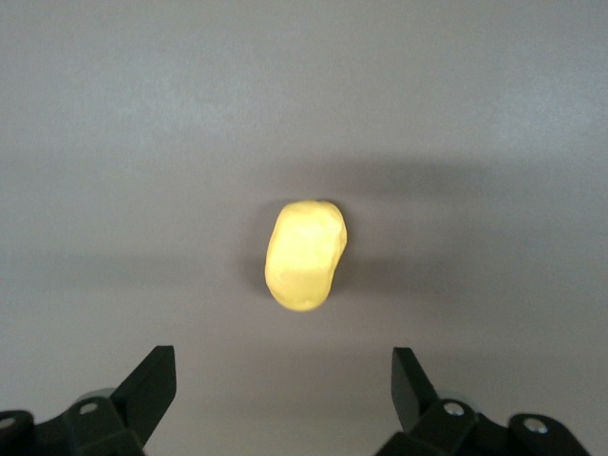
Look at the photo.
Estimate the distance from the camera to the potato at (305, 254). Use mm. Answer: 275
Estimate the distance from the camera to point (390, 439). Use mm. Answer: 86
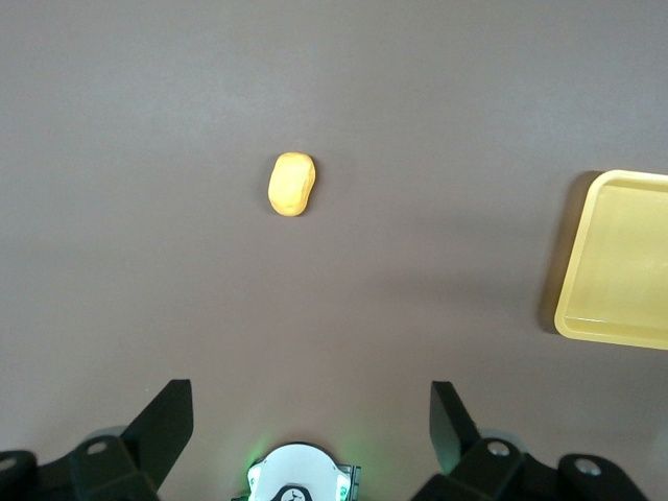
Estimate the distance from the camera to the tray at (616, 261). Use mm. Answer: 616
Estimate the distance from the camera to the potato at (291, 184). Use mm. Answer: 574
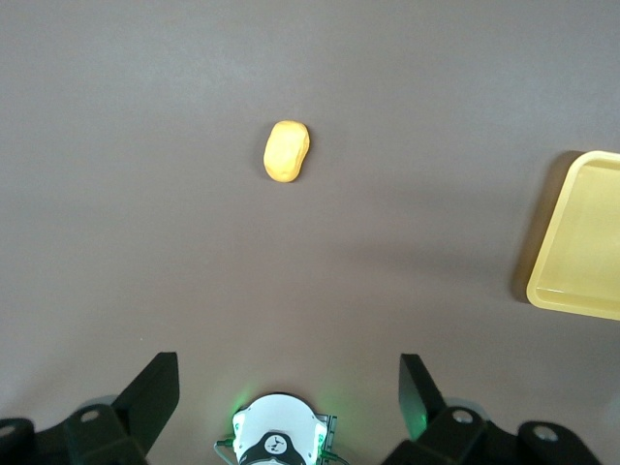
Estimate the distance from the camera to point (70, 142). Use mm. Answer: 619
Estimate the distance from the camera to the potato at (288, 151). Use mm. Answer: 555
